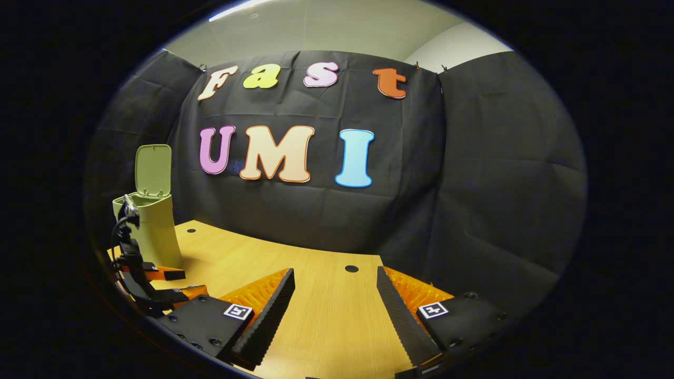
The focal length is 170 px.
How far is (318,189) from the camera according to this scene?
75.5 centimetres

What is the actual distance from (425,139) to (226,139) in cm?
102.2

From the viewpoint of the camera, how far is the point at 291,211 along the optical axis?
781 mm

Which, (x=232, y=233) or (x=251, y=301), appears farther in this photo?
(x=232, y=233)

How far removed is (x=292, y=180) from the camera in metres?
0.76

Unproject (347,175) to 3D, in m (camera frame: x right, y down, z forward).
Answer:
(0.062, -0.147, 0.729)

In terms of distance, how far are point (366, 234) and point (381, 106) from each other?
2.306 ft

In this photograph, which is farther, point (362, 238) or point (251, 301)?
point (362, 238)

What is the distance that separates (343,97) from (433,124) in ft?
1.55

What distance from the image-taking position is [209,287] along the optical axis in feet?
1.19

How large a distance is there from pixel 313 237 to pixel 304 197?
0.22 m

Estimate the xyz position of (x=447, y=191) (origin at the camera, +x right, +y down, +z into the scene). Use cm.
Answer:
(53.8, -7.8, 68.9)

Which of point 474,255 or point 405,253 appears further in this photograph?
point 405,253

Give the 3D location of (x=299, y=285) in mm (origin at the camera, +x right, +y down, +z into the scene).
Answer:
(-106, 286, 489)

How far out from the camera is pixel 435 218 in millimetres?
750

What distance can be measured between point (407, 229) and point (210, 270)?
88.3cm

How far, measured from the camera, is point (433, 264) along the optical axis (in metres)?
0.72

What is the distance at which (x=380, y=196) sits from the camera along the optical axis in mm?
739

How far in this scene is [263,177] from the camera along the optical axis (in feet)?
2.51

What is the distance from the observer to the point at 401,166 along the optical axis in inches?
28.01

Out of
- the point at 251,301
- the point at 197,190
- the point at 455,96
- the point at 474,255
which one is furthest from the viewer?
the point at 197,190

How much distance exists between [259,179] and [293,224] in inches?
11.55

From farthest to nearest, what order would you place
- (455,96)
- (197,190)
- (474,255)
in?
1. (197,190)
2. (455,96)
3. (474,255)
